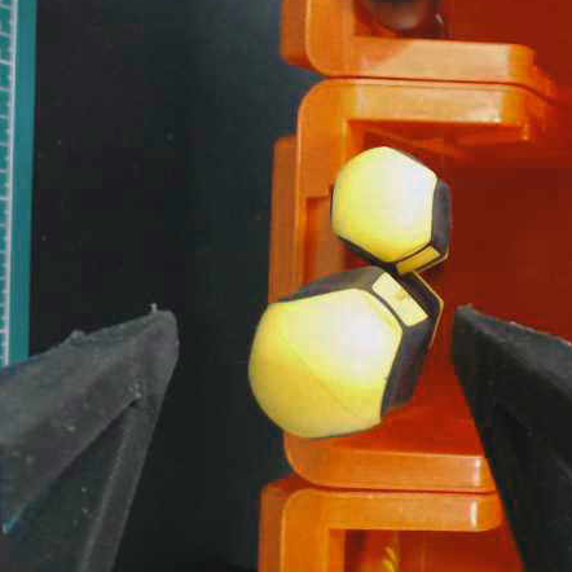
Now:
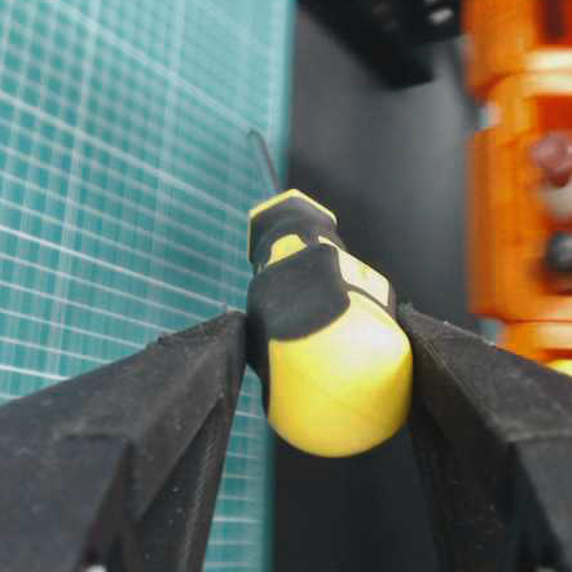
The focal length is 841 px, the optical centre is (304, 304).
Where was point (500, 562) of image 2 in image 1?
on the gripper
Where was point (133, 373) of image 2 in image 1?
on the gripper
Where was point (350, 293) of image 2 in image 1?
moved
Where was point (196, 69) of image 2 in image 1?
out of view
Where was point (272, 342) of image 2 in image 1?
moved
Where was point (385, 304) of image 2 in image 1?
moved
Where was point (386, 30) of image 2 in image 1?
out of view
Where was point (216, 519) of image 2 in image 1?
out of view
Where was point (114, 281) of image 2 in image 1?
out of view
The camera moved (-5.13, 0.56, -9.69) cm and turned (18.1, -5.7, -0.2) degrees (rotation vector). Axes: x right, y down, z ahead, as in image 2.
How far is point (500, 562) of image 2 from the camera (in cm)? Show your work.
Same point in image 1: it moves with the camera, so can't triangulate
Depth by eye ≈ 10.6 cm
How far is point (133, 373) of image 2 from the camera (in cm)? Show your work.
Same point in image 1: it moves with the camera, so can't triangulate
Depth by eye ≈ 11.1 cm
